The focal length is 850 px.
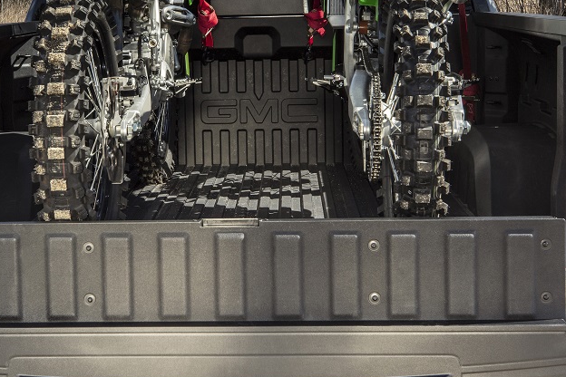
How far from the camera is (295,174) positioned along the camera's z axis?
4.39m

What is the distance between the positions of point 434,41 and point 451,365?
118cm

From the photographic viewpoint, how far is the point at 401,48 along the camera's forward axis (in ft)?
9.17

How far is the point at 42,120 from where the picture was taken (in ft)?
7.88

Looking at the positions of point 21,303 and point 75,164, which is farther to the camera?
point 75,164

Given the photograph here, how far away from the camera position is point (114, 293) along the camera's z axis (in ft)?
6.54

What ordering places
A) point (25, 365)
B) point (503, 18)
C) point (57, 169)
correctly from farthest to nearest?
point (503, 18)
point (57, 169)
point (25, 365)

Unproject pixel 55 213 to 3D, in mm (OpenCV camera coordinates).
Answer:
(-653, 72, 2414)

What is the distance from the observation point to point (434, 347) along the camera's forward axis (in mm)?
1988

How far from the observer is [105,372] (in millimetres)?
1949

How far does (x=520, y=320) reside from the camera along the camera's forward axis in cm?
205

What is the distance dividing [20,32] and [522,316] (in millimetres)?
2091

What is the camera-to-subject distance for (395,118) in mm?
2839

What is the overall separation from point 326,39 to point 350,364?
284cm

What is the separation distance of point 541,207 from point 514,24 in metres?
0.68

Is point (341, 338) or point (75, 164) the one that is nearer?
point (341, 338)

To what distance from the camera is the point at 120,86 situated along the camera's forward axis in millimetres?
2978

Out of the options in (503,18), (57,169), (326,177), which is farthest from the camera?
(326,177)

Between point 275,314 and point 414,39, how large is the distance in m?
1.15

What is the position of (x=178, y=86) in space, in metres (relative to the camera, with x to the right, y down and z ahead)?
(-0.48, -0.47, 3.84)

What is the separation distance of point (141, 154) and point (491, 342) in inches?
94.2

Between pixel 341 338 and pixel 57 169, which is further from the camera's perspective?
pixel 57 169

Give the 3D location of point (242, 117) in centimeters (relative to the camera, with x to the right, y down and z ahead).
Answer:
(-22, -39, 460)
